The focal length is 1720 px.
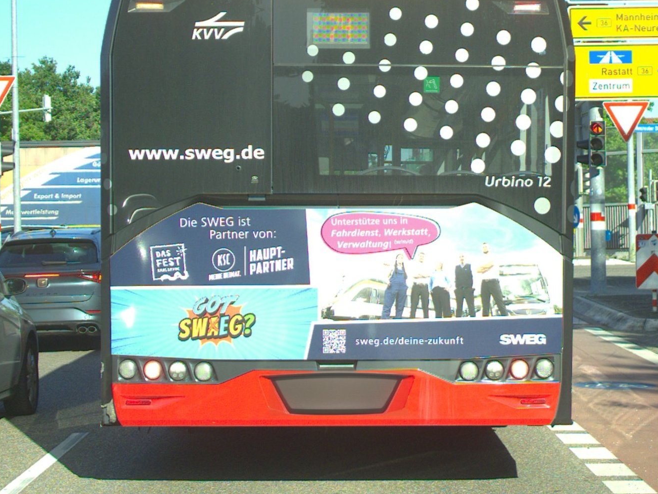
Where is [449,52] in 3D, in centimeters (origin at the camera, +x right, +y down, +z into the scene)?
(63, -101, 898)

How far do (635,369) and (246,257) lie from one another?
8.84 meters

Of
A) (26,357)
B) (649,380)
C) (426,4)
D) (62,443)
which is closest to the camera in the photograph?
(426,4)

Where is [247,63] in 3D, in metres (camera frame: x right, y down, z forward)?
(-0.43, -0.96, 9.05)

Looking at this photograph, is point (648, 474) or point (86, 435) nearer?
point (648, 474)

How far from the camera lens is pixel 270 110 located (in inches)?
356

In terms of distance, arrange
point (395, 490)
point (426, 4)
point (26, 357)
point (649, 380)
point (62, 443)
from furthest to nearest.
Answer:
point (649, 380), point (26, 357), point (62, 443), point (395, 490), point (426, 4)

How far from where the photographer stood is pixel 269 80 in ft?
29.7

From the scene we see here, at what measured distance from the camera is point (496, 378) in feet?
30.1

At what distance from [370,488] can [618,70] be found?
2180 centimetres

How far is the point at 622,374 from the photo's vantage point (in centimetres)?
1663

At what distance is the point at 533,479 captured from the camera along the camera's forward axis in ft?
32.6

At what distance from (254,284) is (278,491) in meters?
1.26

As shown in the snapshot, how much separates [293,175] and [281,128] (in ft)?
0.84

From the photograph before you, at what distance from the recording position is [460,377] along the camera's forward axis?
9.12m

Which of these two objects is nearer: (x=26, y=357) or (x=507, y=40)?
(x=507, y=40)

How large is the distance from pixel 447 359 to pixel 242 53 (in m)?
1.93

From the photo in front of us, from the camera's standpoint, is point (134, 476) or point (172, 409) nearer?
point (172, 409)

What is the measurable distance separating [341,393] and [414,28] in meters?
1.97

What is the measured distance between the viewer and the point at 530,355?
908cm

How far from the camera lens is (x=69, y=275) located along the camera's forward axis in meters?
19.5

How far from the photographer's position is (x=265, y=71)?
905 centimetres

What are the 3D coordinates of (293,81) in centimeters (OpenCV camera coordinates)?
(-19, -87, 905)
